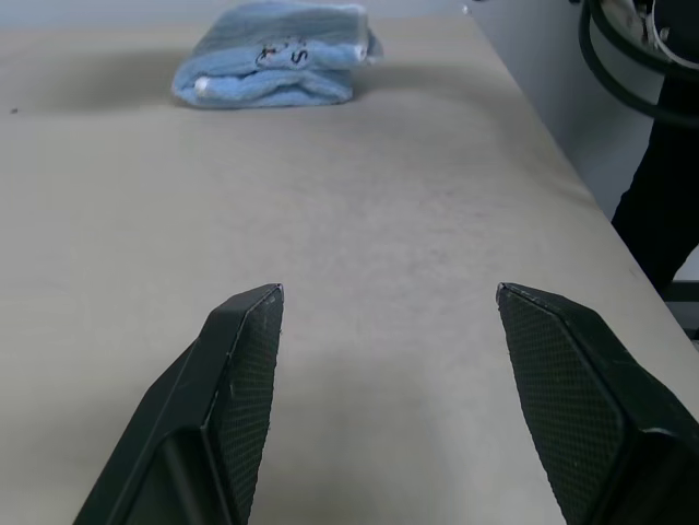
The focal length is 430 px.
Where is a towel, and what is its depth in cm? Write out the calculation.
Position in the image: (270, 54)
Endpoints: (189, 57), (381, 50)
Size in pixels = √((381 − 189)² + (57 − 50)²) = 192 px
Actual size ≈ 15.9 cm
Distance = focal length × actual size ÷ size in pixels = 430 × 15.9 ÷ 192 = 35.6 cm
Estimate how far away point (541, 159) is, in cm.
28.1
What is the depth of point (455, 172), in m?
0.268
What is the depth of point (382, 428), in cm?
14.1
